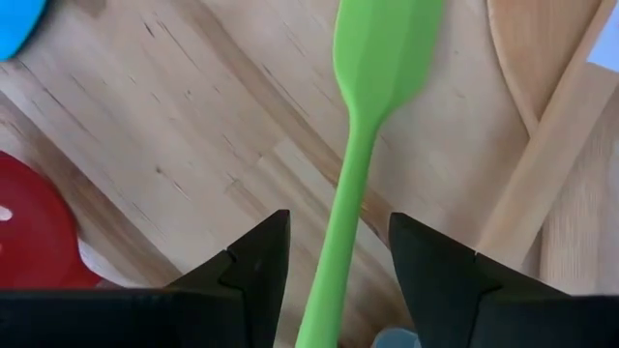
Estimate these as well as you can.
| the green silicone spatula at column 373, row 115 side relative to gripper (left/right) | right |
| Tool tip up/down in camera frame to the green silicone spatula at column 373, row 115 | up |
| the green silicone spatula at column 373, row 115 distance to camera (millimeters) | 125 |
